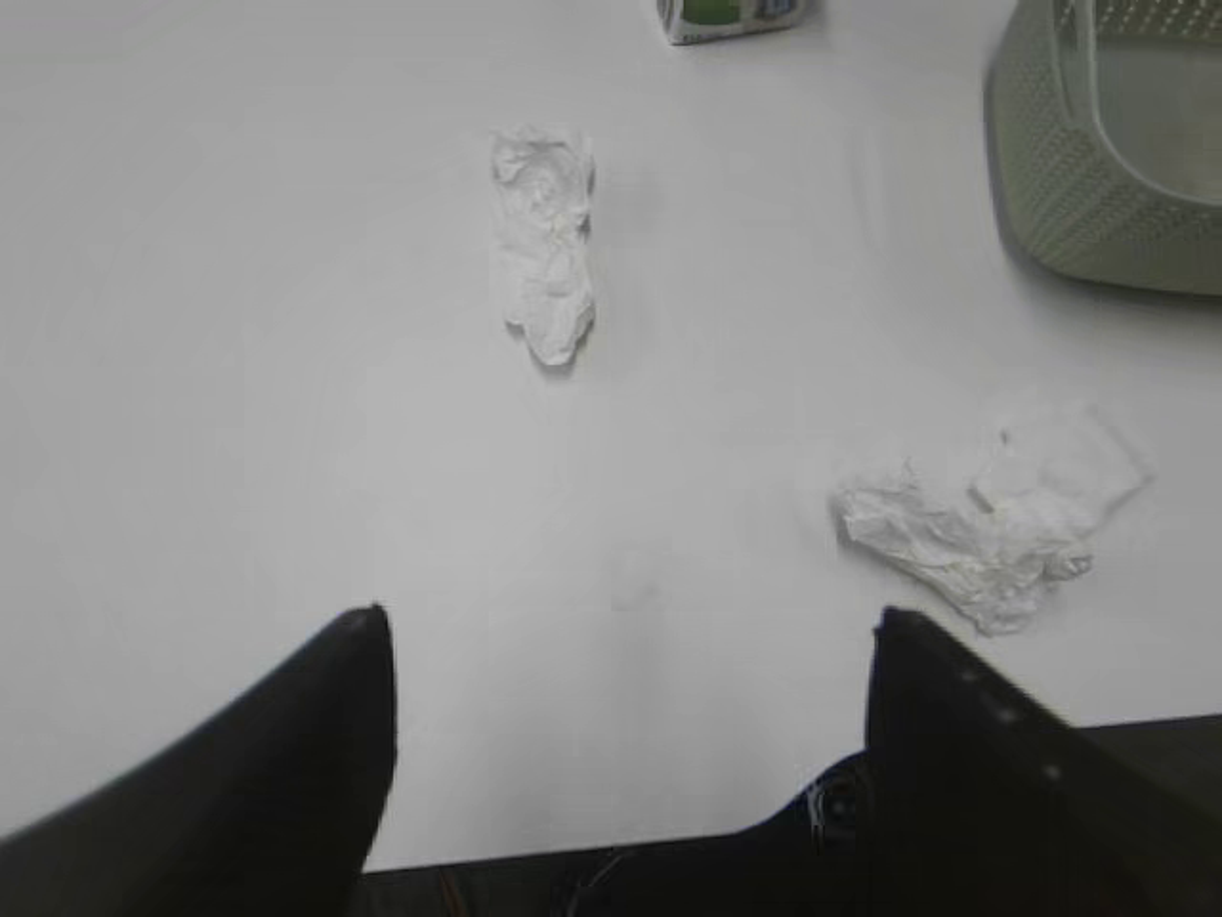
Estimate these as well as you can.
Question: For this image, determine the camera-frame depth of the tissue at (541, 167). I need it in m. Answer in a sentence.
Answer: The distance between the lens and the tissue at (541, 167) is 0.397 m.

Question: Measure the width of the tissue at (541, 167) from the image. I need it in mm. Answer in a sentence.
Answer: The tissue at (541, 167) is roughly 39 mm across.

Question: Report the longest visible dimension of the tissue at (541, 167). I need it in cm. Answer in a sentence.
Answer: At full length, the tissue at (541, 167) measures close to 9.9 cm.

